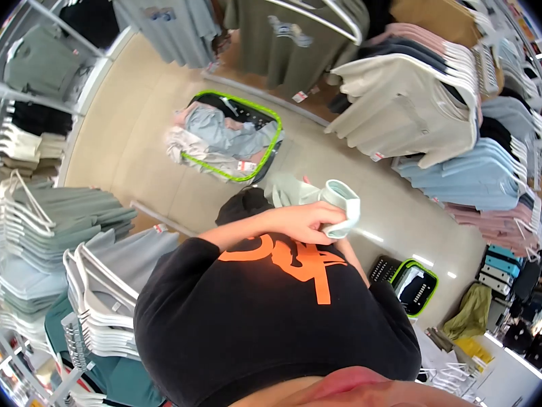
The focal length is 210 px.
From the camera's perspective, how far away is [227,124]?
96.0 cm

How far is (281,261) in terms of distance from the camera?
278 mm

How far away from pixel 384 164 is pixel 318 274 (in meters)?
1.550

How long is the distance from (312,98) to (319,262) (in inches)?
47.02

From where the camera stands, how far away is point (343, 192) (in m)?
0.337

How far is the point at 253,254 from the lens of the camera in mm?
273

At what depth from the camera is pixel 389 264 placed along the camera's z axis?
1325mm

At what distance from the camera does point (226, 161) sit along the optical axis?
99.0cm

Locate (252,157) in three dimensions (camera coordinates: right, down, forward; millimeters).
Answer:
(-95, -237, 1079)

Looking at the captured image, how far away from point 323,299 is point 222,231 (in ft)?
0.667

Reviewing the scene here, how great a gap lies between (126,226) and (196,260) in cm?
91.6

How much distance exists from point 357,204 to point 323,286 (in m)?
0.123

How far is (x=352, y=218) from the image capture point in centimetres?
27.7

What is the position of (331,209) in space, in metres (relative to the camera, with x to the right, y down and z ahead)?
(0.087, 0.009, 0.296)

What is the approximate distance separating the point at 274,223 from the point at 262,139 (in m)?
0.849

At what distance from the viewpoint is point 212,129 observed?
885 mm

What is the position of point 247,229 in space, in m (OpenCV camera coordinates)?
(-0.037, 0.042, 0.335)

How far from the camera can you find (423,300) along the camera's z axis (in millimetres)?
1242
